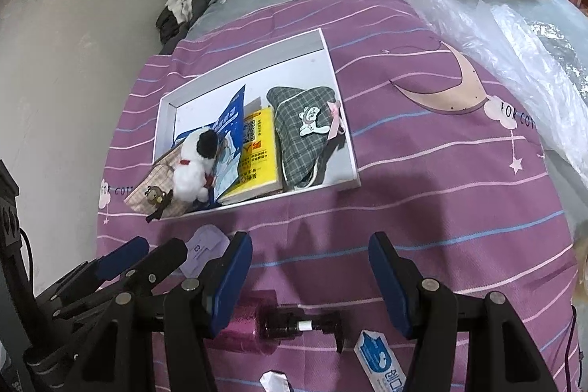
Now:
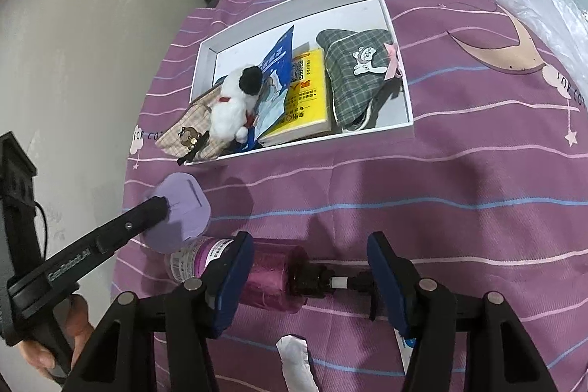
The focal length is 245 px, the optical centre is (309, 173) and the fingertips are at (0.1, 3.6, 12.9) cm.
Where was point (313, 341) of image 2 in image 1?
[291, 375]
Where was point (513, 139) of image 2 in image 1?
[455, 180]
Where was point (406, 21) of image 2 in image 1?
[350, 72]
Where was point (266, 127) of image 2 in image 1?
[223, 189]
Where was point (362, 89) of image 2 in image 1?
[308, 150]
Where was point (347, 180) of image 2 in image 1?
[302, 233]
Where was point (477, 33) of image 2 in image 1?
[419, 78]
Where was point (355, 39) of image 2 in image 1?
[300, 98]
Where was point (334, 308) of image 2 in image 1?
[305, 345]
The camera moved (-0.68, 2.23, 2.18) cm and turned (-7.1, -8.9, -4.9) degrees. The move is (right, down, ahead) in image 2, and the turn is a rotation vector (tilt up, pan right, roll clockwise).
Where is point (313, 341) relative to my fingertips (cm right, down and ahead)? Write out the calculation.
In image 1: (291, 375)
Lens distortion: too large to triangulate
Depth ≈ 16.0 cm
Right of the camera ≈ 0.2 cm
Down from the camera ≈ 13.2 cm
Offset = (right, down, depth) − fingertips = (0.2, 13.2, 16.0) − (0.1, 3.6, 12.9) = (0.1, 9.6, 3.1) cm
Between the fingers? no
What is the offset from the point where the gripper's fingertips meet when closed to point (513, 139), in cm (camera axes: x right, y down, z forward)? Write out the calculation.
In image 1: (455, 180)
Lens distortion: too large to triangulate
Depth ≈ 14.0 cm
Right of the camera ≈ 15.8 cm
Down from the camera ≈ -2.6 cm
Offset = (right, down, depth) − fingertips = (15.8, -2.6, 14.0) − (0.1, 3.6, 12.9) = (15.7, -6.2, 1.1) cm
Between the fingers? no
